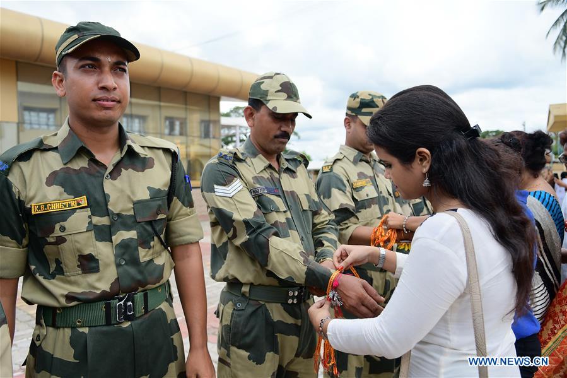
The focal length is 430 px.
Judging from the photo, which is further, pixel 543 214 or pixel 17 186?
pixel 543 214

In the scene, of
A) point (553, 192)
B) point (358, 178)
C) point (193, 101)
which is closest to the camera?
point (553, 192)

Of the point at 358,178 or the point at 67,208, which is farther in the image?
the point at 358,178

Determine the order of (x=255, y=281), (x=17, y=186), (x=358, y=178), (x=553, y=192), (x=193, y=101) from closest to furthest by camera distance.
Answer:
(x=17, y=186) < (x=255, y=281) < (x=553, y=192) < (x=358, y=178) < (x=193, y=101)

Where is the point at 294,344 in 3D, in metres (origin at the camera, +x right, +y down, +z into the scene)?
(0.06, 0.89, 2.45)

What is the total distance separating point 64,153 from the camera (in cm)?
180

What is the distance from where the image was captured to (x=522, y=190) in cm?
276

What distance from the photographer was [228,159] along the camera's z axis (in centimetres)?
254

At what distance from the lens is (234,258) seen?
8.05ft

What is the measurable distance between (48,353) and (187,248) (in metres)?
0.70

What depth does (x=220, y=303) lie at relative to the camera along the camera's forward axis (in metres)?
2.58

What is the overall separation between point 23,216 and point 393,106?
1.50 meters

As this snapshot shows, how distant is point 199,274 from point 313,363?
3.16 feet

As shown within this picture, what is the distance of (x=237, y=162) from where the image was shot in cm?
260

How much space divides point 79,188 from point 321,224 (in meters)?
1.57

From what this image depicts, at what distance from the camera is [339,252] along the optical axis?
2.16 m

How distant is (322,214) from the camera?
288 cm

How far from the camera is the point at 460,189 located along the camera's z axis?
1.48m

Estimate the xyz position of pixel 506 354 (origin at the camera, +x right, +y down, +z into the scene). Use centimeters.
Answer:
(80, 59, 152)

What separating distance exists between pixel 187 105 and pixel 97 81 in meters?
14.2

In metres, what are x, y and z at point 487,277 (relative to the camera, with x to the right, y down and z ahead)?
(0.68, 0.29, 1.41)

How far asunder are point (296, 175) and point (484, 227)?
1.54m

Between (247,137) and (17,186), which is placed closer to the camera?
(17,186)
